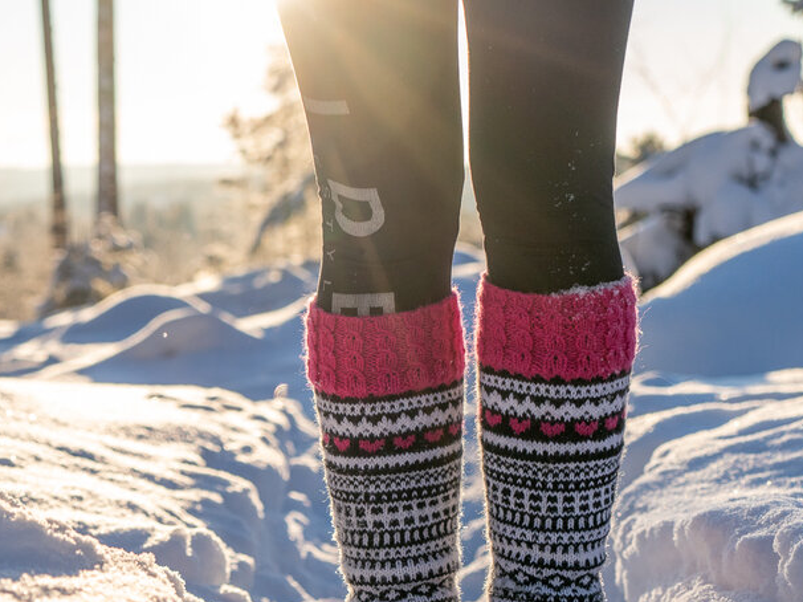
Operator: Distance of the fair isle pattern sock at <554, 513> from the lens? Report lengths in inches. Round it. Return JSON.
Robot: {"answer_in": 35}
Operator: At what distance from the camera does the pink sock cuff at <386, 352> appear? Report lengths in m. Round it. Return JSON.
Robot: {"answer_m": 0.89}
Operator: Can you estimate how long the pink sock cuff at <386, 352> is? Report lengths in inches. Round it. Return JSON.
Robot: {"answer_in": 5}
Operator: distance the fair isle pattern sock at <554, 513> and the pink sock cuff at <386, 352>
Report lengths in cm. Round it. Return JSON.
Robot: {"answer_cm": 19}
